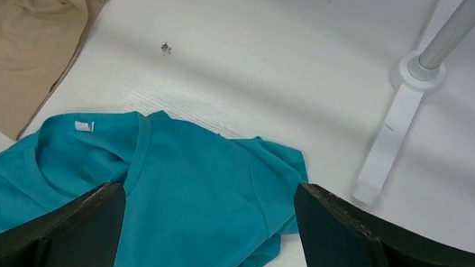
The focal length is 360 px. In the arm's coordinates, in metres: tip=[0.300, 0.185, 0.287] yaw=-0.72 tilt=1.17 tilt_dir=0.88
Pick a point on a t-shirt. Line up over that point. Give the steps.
T-shirt: at (209, 210)
Where the gripper would land: (228, 230)
Error right in the image ≈ -0.019 m
Error up in the image ≈ 0.020 m
Image right, in the arm's axes = (cos(yaw), sin(yaw)) = (cos(-0.72), sin(-0.72)) = (0.752, -0.659)
Image up, in the arm's axes = (-sin(yaw), cos(yaw)) = (0.659, 0.752)
Move = error right · image right + error up · image up = -0.019 · (0.752, -0.659) + 0.020 · (0.659, 0.752) = (-0.001, 0.028) m
New position = tip + move = (0.300, 0.185) + (-0.001, 0.028) = (0.299, 0.213) m
Distance to move = √((-0.001)² + 0.028²) = 0.028 m
Lined up already (within 0.02 m)? 0.028 ≥ 0.02, so no
